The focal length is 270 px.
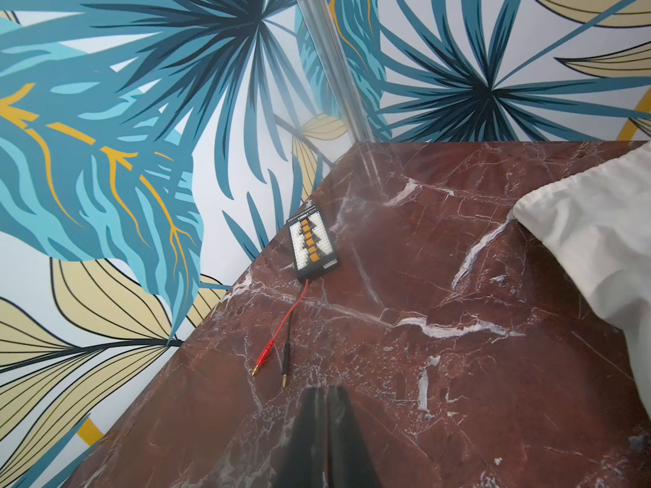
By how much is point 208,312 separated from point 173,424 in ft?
0.542

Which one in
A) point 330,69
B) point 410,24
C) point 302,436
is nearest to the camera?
point 302,436

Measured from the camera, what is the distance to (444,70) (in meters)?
0.457

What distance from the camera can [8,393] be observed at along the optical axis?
1.058 ft

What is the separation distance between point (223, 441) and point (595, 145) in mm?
564

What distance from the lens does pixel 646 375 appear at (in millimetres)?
169

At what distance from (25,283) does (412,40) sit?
62.5cm

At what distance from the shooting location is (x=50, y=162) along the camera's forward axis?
0.313 meters

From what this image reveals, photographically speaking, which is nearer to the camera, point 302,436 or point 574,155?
point 302,436

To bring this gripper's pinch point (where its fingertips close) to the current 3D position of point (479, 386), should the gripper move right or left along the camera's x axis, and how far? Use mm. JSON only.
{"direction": "right", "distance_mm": 137}

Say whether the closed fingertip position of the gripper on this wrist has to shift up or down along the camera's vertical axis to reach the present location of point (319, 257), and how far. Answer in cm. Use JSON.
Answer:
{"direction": "up", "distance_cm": 3.2}

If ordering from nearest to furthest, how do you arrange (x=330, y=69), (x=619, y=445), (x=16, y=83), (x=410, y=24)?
(x=619, y=445), (x=16, y=83), (x=410, y=24), (x=330, y=69)

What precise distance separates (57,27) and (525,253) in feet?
1.849

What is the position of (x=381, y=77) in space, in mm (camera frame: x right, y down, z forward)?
(109, -305, 535)

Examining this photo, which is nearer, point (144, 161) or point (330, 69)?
point (144, 161)

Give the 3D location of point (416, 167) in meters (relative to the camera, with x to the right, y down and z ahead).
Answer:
(0.157, -0.123, 0.472)

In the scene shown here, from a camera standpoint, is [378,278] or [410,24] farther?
[410,24]

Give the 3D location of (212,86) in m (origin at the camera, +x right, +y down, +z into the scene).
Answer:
(-0.174, -0.228, 0.421)

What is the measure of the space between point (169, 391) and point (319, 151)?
48.1 cm

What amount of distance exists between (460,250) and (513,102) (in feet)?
0.897

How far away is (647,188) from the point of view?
0.238 m

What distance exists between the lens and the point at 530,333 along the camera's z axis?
0.251m

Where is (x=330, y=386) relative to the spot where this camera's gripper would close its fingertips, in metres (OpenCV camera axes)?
(0.006, 0.095, 0.202)

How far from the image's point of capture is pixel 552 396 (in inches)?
8.61

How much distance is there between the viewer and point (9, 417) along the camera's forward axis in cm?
32.7

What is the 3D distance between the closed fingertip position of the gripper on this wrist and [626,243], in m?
0.236

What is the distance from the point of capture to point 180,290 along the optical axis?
0.440 metres
